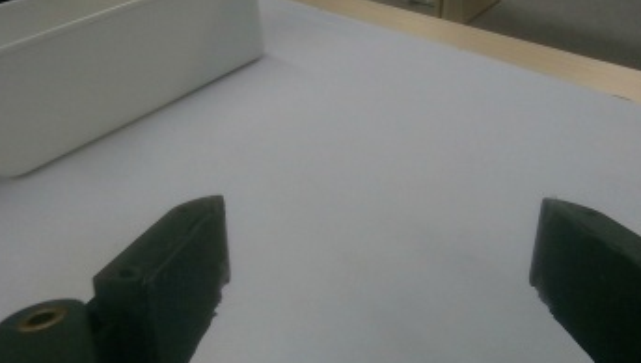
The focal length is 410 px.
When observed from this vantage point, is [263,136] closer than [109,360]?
No

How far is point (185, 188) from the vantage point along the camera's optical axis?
11.92 inches

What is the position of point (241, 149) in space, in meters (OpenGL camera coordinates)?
(-0.063, 0.025, -0.328)

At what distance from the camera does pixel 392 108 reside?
34.5 centimetres

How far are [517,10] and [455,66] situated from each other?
1.971m

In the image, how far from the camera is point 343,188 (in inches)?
11.19

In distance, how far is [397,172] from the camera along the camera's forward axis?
289 mm

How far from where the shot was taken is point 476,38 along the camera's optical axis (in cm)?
46.4

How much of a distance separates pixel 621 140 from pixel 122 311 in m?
0.338

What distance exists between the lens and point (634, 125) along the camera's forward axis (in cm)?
29.5

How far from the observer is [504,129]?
0.310 m

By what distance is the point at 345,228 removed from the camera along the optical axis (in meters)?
0.259

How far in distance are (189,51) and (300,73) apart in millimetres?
104

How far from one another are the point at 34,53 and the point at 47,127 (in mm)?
57

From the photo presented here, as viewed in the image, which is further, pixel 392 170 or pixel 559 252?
pixel 392 170

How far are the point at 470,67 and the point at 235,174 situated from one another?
9.48 inches

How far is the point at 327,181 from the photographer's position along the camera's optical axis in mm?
291

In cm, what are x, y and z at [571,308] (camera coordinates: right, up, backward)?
(5.1, -2.6, -7.9)

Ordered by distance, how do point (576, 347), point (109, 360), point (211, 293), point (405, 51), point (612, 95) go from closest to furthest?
1. point (109, 360)
2. point (211, 293)
3. point (576, 347)
4. point (612, 95)
5. point (405, 51)

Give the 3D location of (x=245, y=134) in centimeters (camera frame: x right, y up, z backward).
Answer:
(-6.2, 3.9, -34.2)

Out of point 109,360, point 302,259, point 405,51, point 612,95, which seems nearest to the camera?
point 109,360

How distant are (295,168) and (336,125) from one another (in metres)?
0.058

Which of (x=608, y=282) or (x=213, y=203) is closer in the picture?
(x=608, y=282)
